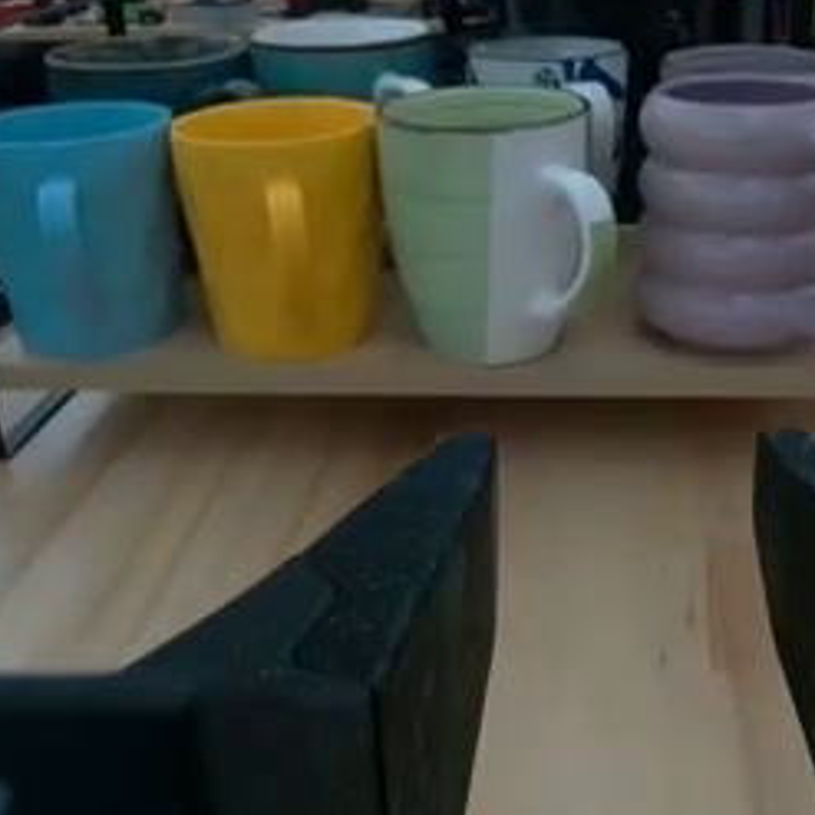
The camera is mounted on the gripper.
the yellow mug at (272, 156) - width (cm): 8
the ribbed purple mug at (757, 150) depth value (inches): 16
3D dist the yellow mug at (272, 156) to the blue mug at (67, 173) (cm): 9
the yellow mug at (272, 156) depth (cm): 42
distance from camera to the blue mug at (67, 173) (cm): 43
